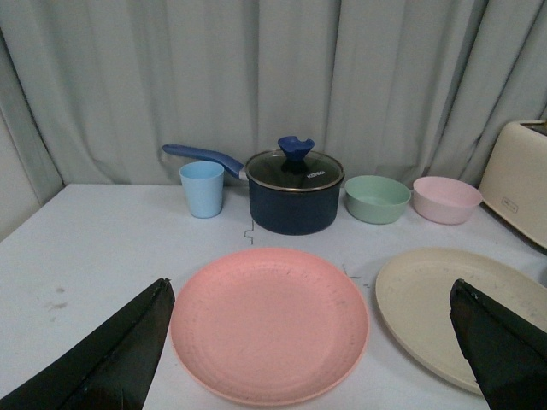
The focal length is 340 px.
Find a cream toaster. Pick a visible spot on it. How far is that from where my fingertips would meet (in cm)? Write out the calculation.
Where the fingertips would meet: pixel (303, 281), depth ≈ 10.2 cm
Cream toaster: pixel (514, 184), depth ≈ 58.2 cm
Ahead = object depth - fingertip depth = 58.2 - 10.2 = 48.0 cm
Right of the fingertips ≈ 40.6 cm
Down from the fingertips ≈ -6.6 cm
Distance = √(ahead² + right² + down²) = √(48.0² + 40.6² + (-6.6)²) = 63.2 cm
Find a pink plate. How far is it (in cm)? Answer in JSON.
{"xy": [270, 320], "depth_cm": 41.6}
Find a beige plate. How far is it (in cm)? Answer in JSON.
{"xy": [414, 282], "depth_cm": 46.6}
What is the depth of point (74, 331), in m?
0.40
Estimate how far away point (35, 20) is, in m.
0.51
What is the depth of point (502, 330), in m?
0.08
